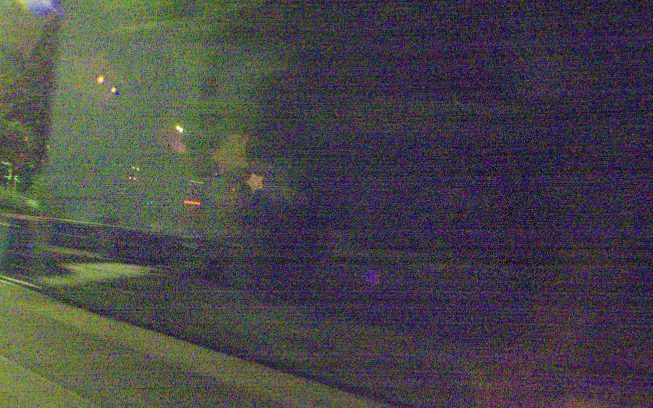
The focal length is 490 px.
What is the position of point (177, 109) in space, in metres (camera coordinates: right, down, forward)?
(-4.00, -2.44, 13.10)

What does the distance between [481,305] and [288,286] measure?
525 centimetres

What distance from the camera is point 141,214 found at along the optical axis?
1294cm

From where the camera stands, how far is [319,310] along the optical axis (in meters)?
8.20

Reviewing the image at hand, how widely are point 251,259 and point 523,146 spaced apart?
182 inches

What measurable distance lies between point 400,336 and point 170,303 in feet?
11.0

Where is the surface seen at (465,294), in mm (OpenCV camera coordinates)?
(3253, 2072, 11809)

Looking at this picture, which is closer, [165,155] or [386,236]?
[386,236]

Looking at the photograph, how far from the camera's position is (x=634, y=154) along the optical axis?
565 centimetres

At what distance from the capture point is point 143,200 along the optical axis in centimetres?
1300

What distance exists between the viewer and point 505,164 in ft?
37.2

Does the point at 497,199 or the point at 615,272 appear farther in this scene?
the point at 497,199

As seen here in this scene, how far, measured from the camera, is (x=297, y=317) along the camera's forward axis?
6847mm

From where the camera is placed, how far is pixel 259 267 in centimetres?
844

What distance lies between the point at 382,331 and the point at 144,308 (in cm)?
340

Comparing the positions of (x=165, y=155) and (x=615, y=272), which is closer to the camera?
(x=615, y=272)

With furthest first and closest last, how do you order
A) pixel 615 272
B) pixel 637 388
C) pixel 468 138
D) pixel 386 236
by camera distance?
pixel 386 236, pixel 468 138, pixel 615 272, pixel 637 388

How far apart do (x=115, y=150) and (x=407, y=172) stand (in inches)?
308

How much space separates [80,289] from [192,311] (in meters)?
1.98

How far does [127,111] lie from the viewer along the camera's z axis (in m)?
13.3

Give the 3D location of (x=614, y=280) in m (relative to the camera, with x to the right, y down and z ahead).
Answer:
(3.17, 0.82, 5.66)

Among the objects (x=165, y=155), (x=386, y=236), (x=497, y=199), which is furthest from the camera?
(x=165, y=155)

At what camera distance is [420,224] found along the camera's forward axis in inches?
476
